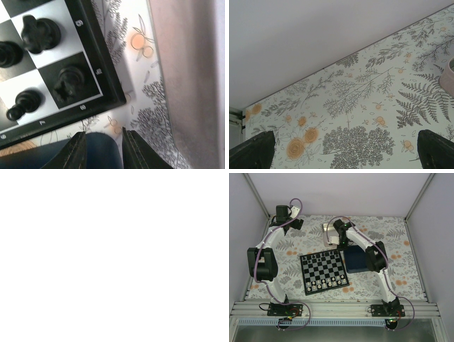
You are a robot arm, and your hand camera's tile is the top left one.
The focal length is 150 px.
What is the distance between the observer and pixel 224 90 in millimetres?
135

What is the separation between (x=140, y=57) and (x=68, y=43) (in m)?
0.06

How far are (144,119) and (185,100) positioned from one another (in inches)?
1.48

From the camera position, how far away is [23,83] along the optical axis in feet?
0.32

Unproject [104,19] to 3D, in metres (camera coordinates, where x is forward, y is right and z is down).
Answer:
(0.106, -0.006, -0.045)

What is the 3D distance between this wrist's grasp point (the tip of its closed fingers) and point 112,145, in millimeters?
40

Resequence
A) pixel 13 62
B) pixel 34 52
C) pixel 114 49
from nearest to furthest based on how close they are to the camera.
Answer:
1. pixel 34 52
2. pixel 13 62
3. pixel 114 49

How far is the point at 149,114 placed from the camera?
134mm

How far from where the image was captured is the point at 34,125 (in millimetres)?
106

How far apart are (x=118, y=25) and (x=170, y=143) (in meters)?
0.12

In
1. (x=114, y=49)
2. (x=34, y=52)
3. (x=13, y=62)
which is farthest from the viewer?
(x=114, y=49)

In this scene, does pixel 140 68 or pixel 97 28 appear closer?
pixel 97 28

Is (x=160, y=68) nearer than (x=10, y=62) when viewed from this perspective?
No

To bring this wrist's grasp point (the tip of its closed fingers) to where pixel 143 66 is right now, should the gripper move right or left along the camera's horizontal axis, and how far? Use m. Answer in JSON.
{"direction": "right", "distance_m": 0.027}

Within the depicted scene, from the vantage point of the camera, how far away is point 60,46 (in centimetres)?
9.2

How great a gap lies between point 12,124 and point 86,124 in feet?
0.18

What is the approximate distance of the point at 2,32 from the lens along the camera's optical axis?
0.280 ft

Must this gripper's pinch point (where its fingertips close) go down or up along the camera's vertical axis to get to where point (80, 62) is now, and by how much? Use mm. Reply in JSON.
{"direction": "up", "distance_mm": 49}

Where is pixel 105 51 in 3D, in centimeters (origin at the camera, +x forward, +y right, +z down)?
(9.7, -0.5, -2.1)

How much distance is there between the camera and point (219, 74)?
5.09 inches

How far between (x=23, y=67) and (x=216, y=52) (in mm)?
142

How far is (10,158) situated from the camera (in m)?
0.12

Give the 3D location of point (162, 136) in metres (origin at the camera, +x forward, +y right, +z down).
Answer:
(0.142, 0.046, 0.048)

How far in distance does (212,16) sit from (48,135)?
0.526 ft

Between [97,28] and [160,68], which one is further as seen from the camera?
[160,68]

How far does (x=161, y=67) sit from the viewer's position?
0.12 meters

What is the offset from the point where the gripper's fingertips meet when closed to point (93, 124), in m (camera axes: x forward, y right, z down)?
(0.035, -0.014, 0.000)
